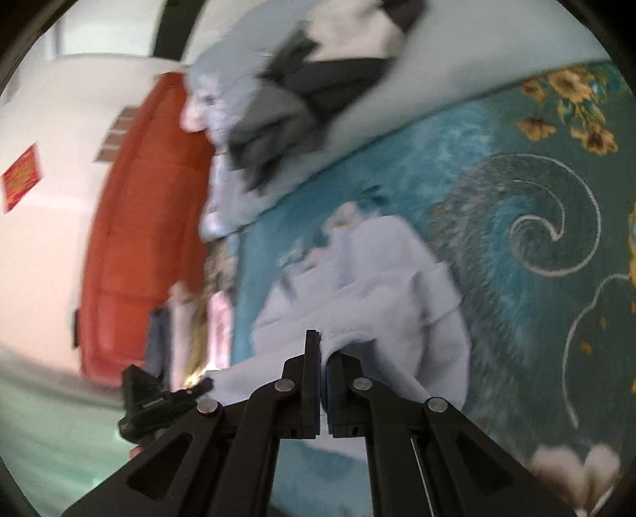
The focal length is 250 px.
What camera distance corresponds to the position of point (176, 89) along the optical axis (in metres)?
0.968

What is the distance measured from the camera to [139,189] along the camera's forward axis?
2.867ft

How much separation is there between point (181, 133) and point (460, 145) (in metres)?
1.342

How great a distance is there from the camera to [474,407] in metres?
0.128

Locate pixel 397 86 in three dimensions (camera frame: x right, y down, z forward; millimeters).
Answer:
(83, -189, 186)

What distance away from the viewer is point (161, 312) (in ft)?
1.821

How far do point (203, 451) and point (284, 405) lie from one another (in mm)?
32

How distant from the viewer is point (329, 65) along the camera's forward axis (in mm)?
198

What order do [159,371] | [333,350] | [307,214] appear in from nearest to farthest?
1. [333,350]
2. [307,214]
3. [159,371]

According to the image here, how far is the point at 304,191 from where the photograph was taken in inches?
15.54

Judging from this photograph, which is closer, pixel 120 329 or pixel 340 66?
pixel 340 66

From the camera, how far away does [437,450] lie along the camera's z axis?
0.047m

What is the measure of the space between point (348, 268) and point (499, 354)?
0.172 metres

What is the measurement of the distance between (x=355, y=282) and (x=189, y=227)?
1.023 metres

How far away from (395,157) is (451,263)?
0.136m

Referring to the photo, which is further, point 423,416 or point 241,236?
point 241,236

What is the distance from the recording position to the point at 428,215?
0.196m

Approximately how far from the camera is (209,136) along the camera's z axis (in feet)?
3.564

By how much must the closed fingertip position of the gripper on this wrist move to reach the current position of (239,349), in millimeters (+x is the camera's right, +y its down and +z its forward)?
(-183, 148, 406)

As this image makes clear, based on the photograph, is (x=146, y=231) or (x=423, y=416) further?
(x=146, y=231)

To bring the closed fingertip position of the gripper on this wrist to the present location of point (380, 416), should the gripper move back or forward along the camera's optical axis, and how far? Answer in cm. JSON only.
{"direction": "back", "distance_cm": 6.9}

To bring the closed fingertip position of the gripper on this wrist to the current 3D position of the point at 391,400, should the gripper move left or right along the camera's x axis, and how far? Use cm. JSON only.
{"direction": "right", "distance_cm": 2.3}

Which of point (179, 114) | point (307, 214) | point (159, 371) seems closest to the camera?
point (307, 214)

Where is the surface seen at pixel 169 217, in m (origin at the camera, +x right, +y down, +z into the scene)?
(-0.681, -0.250, 0.959)

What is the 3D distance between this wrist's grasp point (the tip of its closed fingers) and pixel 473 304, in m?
0.117

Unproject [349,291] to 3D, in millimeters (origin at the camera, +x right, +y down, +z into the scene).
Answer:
(33, 20, 241)

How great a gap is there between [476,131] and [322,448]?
382 mm
